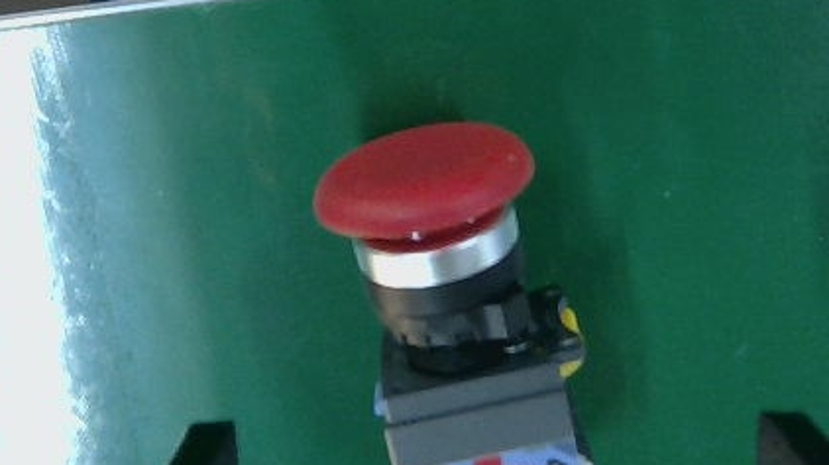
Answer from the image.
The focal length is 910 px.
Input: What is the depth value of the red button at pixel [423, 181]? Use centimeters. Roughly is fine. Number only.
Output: 16
